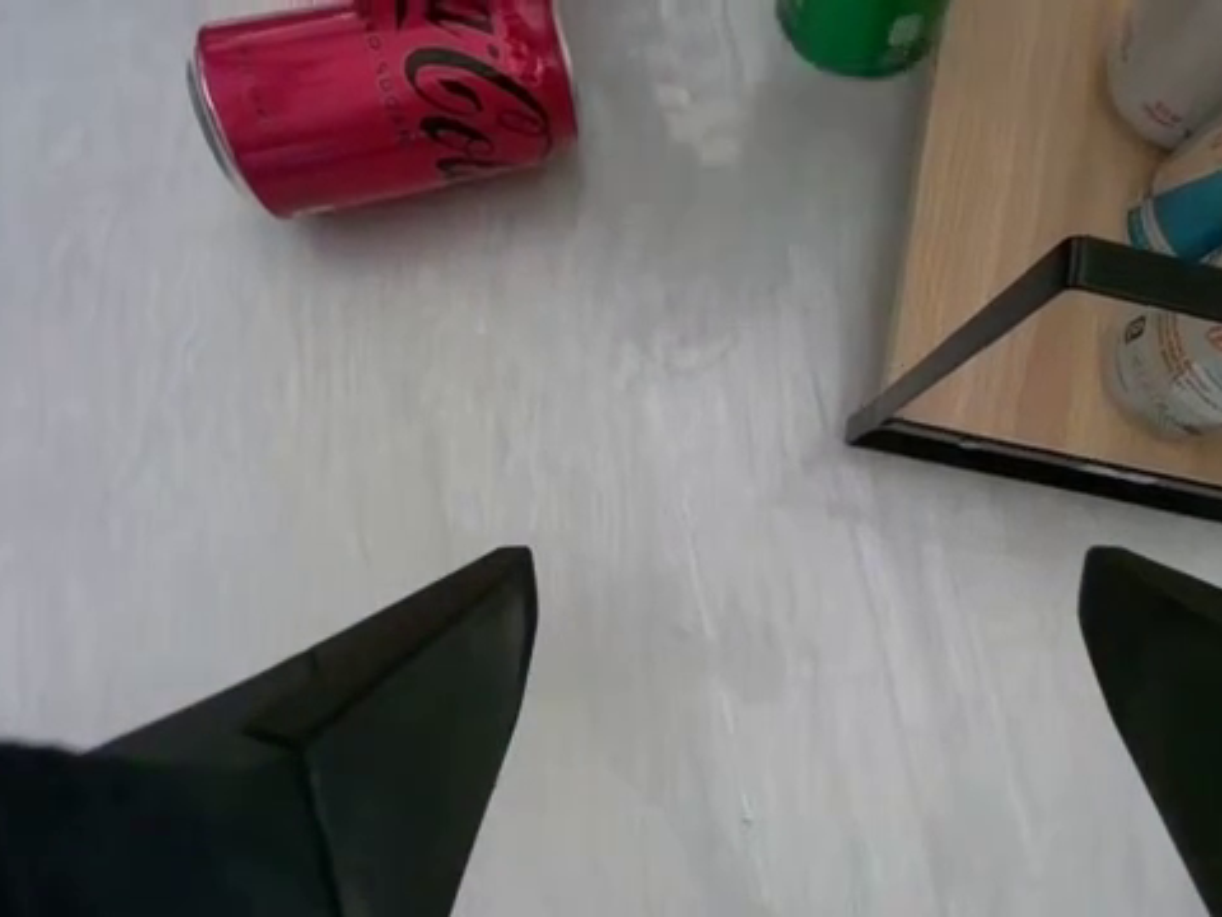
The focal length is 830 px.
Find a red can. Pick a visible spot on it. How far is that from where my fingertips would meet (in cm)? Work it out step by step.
Where the fingertips would meet: at (816, 600), depth ≈ 10.9 cm
Red can: at (375, 100), depth ≈ 27.5 cm
Forward = object depth − fingertip depth = 27.5 − 10.9 = 16.6 cm
Right of the fingertips ≈ -13.1 cm
Down from the fingertips ≈ -13.8 cm
Total distance = √(forward² + right² + down²) = √(16.6² + (-13.1)² + (-13.8)²) = 25.3 cm
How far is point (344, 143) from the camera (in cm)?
27.9
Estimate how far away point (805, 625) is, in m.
0.322
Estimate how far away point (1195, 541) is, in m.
0.346
